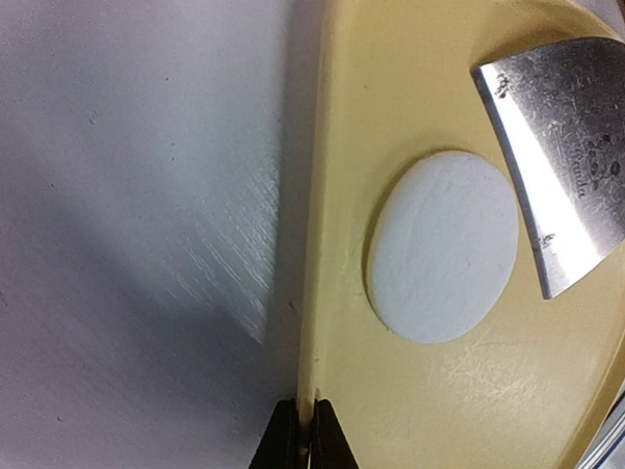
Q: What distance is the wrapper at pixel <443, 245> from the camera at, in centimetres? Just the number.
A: 8.9
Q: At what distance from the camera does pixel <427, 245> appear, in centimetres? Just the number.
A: 8.8
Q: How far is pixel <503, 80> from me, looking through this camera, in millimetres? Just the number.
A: 83
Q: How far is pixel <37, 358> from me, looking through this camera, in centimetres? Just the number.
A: 7.0
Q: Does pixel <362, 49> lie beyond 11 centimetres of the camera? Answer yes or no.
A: No
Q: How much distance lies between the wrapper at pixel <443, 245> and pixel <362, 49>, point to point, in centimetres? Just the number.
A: 5.4
